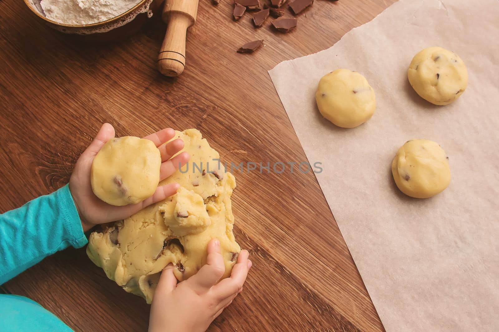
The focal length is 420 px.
the rolling pin handle z distance from camera = 0.475 meters
width of the round cookie dough ball at pixel (126, 171) = 0.068 meters
the rolling pin handle width (real) = 0.026 meters
